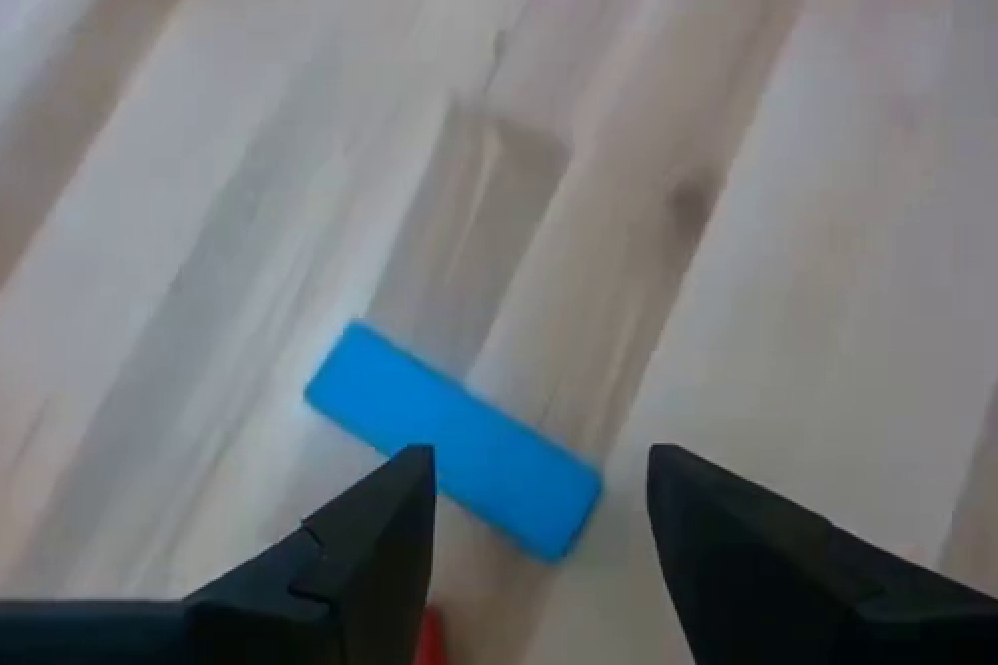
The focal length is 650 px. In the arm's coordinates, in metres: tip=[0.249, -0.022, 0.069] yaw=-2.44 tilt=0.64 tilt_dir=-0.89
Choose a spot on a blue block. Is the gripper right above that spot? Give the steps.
Blue block: at (453, 439)
Spot straight below the gripper: (516, 501)
Gap right in the image: about -0.015 m
Gap up in the image: about 0.014 m
Image right, in the arm's axes = (cos(yaw), sin(yaw)) = (cos(-2.44), sin(-2.44)) = (-0.764, -0.645)
Image up, in the arm's axes = (-sin(yaw), cos(yaw)) = (0.645, -0.764)
Move = gap right * image right + gap up * image up = -0.015 * (-0.764, -0.645) + 0.014 * (0.645, -0.764) = (0.020, -0.001) m
Target = tip + move = (0.249, -0.022) + (0.020, -0.001) = (0.269, -0.023) m
Length of the move = sqrt(0.020^2 + (-0.001)^2) = 0.02002 m
Lined up (within 0.02 m)? 0.02002 >= 0.02, so no
